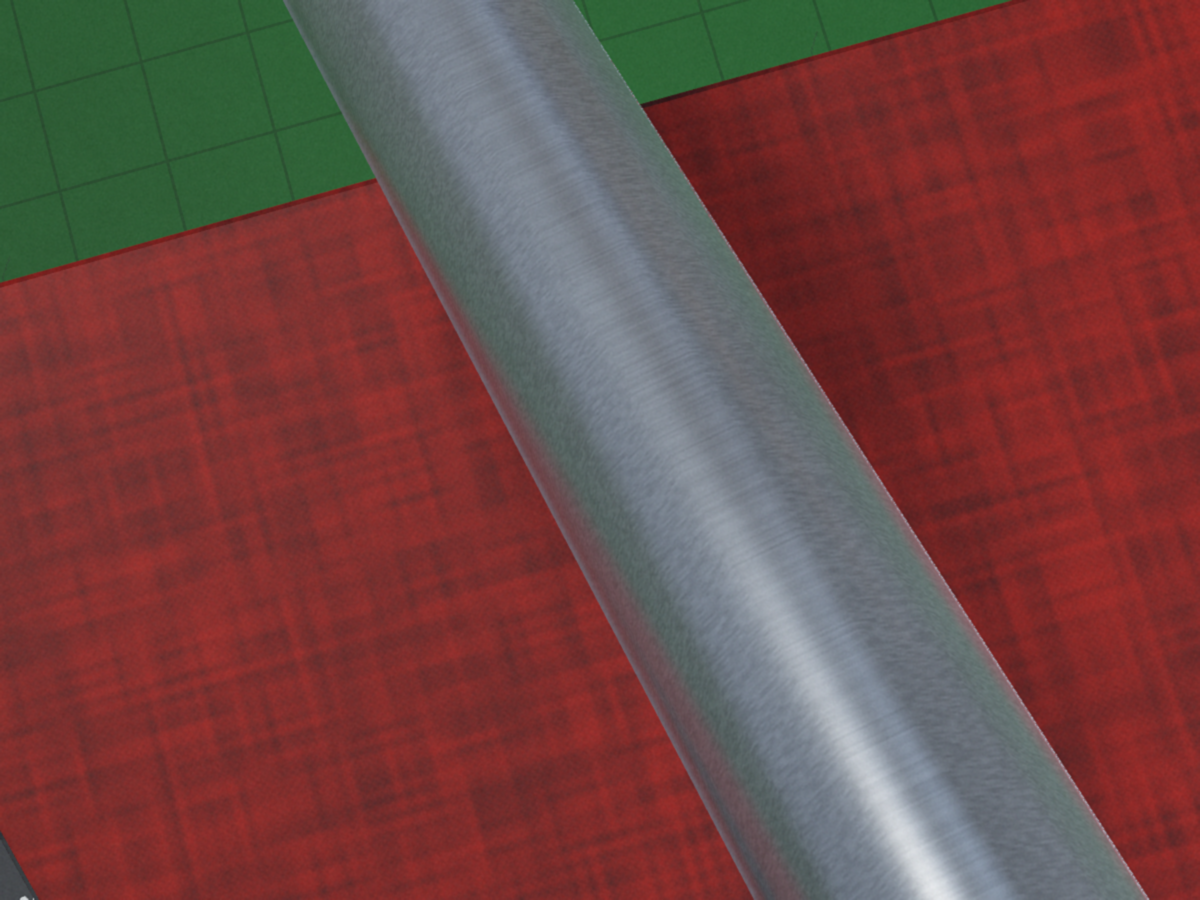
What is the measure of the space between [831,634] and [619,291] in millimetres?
81

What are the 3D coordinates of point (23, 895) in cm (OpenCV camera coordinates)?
(-12.6, 9.7, 79.6)

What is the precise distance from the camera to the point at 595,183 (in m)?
0.559

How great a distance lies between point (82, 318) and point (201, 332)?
2.8 centimetres

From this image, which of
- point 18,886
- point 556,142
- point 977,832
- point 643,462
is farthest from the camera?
point 18,886

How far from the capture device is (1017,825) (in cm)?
45.1

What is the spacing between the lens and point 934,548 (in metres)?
0.819

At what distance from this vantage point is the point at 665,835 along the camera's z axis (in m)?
0.804

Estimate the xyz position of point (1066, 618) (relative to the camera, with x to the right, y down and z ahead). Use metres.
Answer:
(0.104, 0.038, 0.813)

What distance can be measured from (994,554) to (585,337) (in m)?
0.300

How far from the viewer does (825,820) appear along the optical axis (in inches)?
18.15

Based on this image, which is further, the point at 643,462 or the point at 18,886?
the point at 18,886

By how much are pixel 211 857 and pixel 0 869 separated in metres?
0.046

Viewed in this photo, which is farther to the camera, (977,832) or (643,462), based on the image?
(643,462)

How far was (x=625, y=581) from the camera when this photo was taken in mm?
510

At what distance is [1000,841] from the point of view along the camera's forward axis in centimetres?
44.8

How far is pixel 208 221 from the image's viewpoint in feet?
5.061

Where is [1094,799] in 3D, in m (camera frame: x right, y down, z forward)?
(0.109, 0.077, 0.802)

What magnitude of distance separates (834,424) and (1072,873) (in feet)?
0.320

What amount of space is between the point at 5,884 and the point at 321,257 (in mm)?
162

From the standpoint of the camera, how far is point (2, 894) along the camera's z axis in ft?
2.611

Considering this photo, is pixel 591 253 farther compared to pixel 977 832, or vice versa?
pixel 591 253

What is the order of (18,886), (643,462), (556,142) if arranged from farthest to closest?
(18,886) → (556,142) → (643,462)
